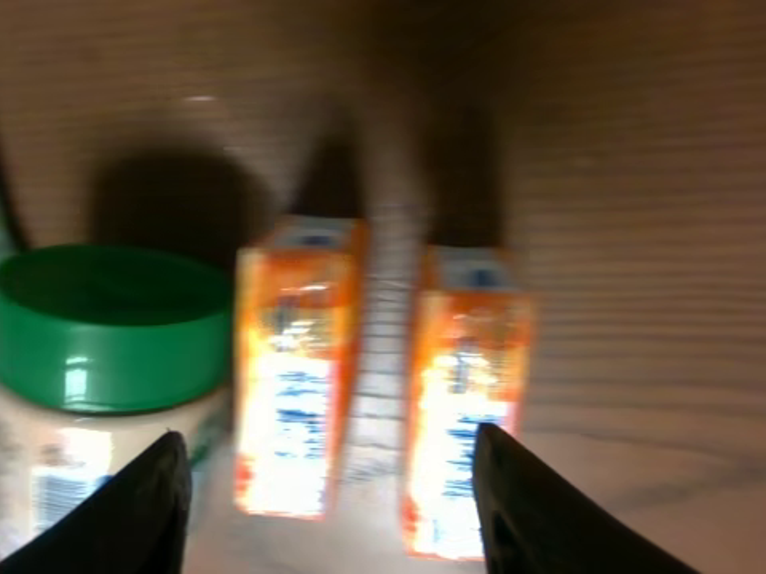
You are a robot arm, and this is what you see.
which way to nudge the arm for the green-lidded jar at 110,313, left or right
left
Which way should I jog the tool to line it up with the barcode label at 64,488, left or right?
left
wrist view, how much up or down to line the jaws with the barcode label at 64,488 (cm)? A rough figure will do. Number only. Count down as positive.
+3
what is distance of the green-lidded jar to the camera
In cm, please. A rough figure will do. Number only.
12
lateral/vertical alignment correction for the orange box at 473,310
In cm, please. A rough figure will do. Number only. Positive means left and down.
[-3, -2]
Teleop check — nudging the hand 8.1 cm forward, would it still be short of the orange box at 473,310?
No.
